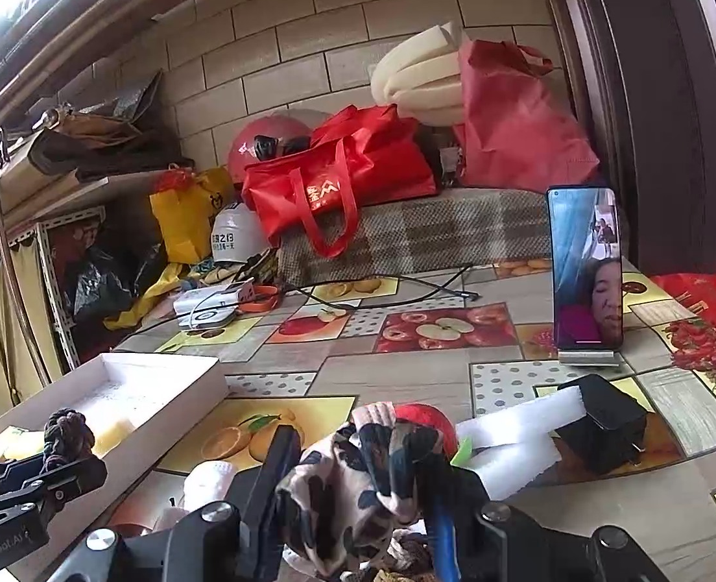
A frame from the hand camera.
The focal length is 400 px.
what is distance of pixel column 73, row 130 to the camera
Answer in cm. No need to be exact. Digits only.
80
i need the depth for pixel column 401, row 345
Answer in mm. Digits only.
444
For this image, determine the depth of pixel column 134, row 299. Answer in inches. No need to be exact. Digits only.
41
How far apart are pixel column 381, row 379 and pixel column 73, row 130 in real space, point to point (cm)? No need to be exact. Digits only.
102
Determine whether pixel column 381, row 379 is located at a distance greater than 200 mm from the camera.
Yes.
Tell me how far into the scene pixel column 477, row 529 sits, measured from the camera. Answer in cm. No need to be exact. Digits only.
7
